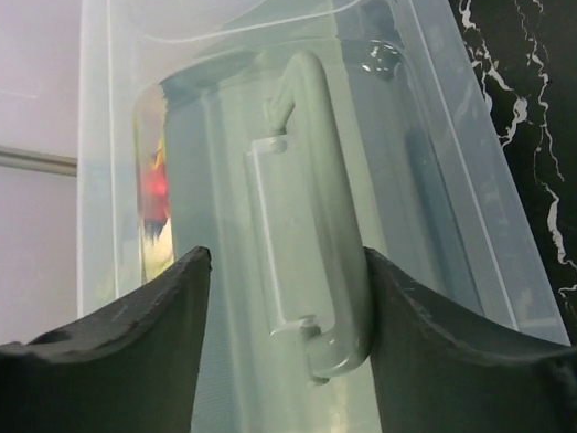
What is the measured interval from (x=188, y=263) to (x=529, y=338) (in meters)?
0.088

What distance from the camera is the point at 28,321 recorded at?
2.502 ft

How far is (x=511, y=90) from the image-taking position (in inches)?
14.33

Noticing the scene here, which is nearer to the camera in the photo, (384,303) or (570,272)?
(384,303)

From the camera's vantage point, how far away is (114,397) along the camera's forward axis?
0.068 metres

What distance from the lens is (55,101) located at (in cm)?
63.8

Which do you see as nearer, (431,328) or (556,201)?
(431,328)

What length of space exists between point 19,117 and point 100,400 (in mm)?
757

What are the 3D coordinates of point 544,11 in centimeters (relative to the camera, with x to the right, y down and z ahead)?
(21.3, -17.0, 34.9)

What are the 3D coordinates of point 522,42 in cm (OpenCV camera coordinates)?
(20.0, -14.9, 36.0)

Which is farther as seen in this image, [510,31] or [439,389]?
[510,31]

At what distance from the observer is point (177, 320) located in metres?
0.104

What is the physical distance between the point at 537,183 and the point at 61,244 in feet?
2.632

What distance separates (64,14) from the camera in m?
0.461

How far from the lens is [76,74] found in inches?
22.60

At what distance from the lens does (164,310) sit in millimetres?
94

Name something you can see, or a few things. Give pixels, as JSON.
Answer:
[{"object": "handle", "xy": [314, 201]}, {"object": "clear lid", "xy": [116, 80]}]

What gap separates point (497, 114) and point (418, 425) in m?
0.350
